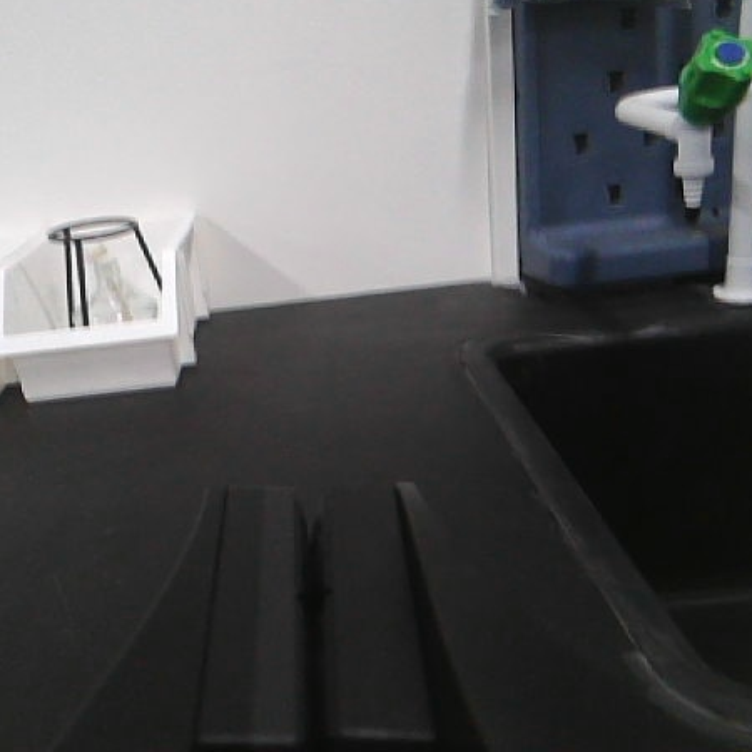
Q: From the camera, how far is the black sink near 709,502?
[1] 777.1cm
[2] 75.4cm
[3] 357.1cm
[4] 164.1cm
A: 2
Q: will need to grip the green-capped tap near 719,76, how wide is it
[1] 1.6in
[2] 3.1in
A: 1
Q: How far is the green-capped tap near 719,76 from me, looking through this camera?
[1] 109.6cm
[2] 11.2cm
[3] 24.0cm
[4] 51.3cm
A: 4
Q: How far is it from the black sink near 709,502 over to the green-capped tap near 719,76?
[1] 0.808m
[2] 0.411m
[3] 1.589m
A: 2
